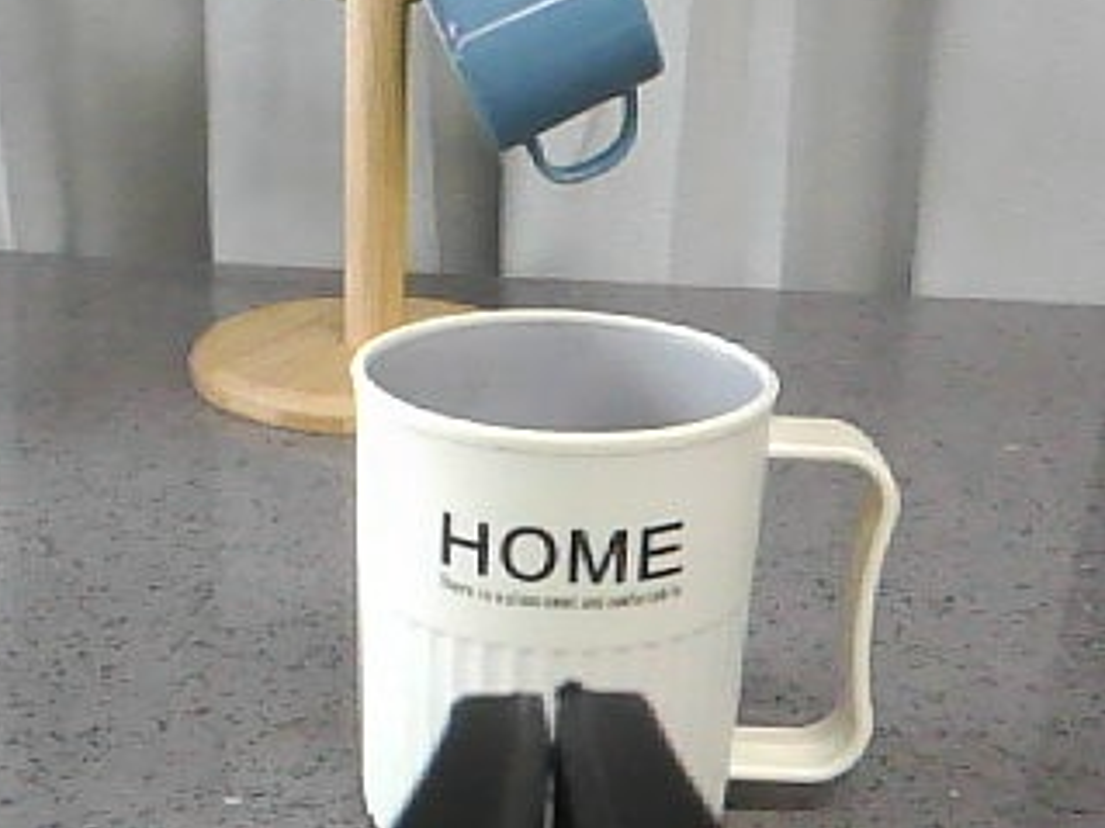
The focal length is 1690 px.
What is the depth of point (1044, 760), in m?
0.38
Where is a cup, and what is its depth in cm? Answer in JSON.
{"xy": [559, 462], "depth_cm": 29.3}
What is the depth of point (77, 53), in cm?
77.6
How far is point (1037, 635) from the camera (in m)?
0.44
